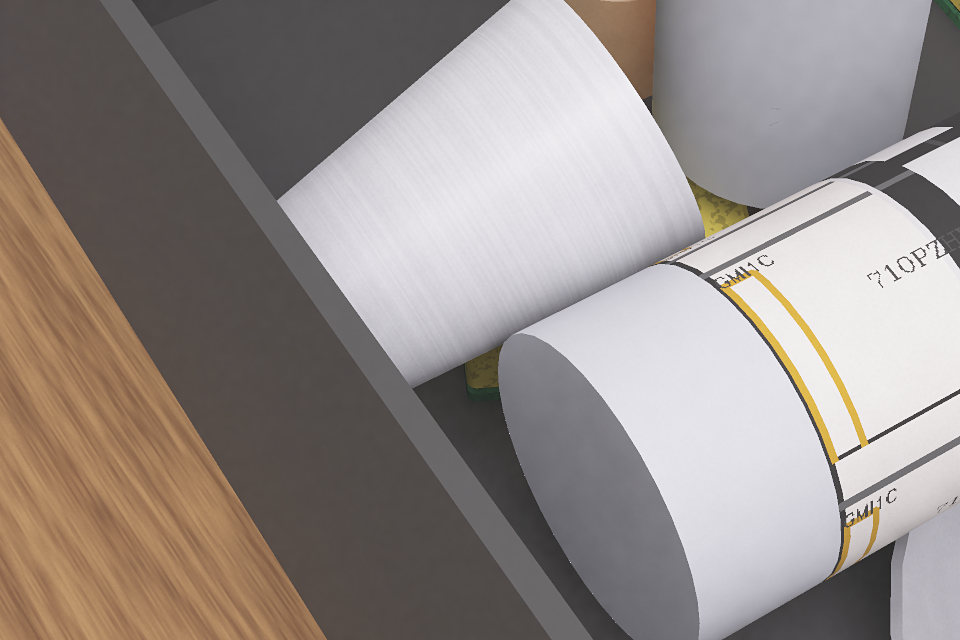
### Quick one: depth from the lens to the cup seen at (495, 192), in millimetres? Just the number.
451

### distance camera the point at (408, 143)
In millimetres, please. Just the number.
459

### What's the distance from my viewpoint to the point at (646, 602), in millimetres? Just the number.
454

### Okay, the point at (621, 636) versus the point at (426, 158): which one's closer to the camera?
point at (426, 158)

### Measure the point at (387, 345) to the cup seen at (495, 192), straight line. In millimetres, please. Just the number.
46

